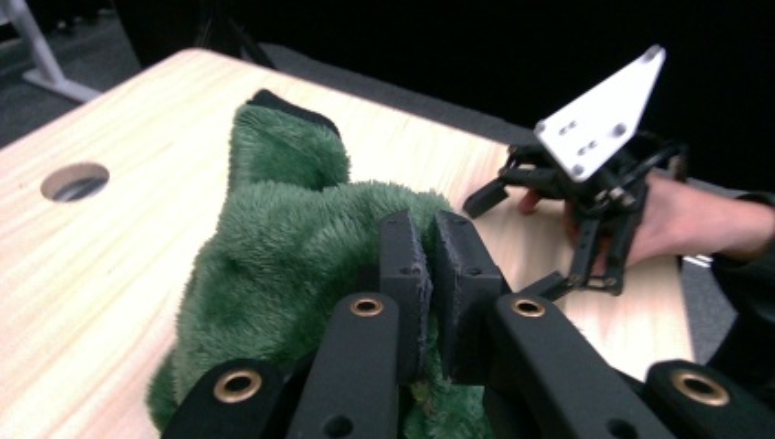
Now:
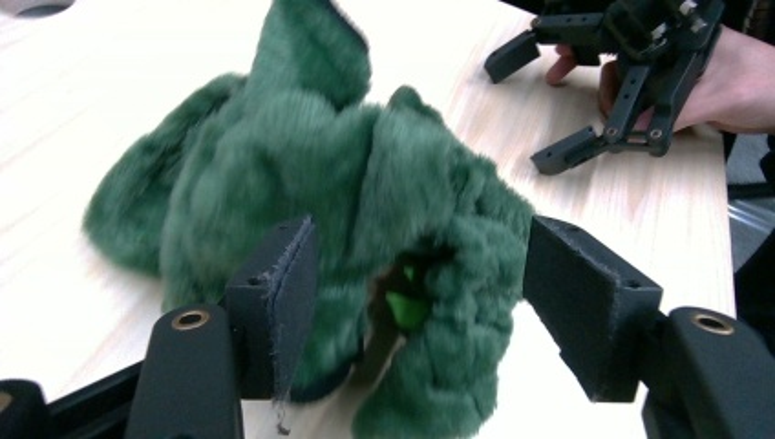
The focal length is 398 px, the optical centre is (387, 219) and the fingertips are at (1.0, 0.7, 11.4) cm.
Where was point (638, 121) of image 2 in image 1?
[596, 263]
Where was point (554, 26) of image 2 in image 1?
[517, 177]
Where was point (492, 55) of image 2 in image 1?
[468, 199]
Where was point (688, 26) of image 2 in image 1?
[620, 200]
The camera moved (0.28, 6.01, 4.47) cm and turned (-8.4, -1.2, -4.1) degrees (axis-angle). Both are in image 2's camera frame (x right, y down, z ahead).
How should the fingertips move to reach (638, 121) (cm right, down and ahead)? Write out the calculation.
Same point in image 1: (596, 263)
Lens distortion: small
Without the rotation = (596, 263) rotated by (8.4, 1.2, 4.1) degrees = (603, 220)
Parallax in y = 220 - 121 = 99 px
Pixels from centre = 220 - 219 = 1 px
Depth = (focal length * move down - pixels from centre * move ahead) / parallax = (398 * 6.01 - 1 * 4.47) / 99 = (2391.98 - 4.47) / 99 = 2387.51 / 99 = 24.1 cm
Right of the camera ≈ 15.4 cm
Down from the camera ≈ -6.0 cm
Offset = (right, down, depth) - fingertips = (15.4, -6.0, 24.1) - (1.0, 0.7, 11.4) = (14.4, -6.7, 12.7) cm
If I closed now, would that point be between the fingertips? no
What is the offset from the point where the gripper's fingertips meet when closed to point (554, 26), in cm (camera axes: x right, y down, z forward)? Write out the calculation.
Same point in image 1: (517, 177)
Lens distortion: small
Without the rotation = (517, 177) rotated by (8.4, 1.2, 4.1) degrees = (535, 126)
Parallax in y = 126 - 26 = 100 px
Pixels from centre = 126 - 219 = -93 px
Depth = (focal length * move down - pixels from centre * move ahead) / parallax = (398 * 6.01 - (-93) * 4.47) / 100 = (2391.98 - (-415.71)) / 100 = 2807.69 / 100 = 28.1 cm
Right of the camera ≈ 11.9 cm
Down from the camera ≈ -13.8 cm
Offset = (right, down, depth) - fingertips = (11.9, -13.8, 28.1) - (1.0, 0.7, 11.4) = (10.9, -14.5, 16.7) cm
If I closed now, would that point be between the fingertips? no
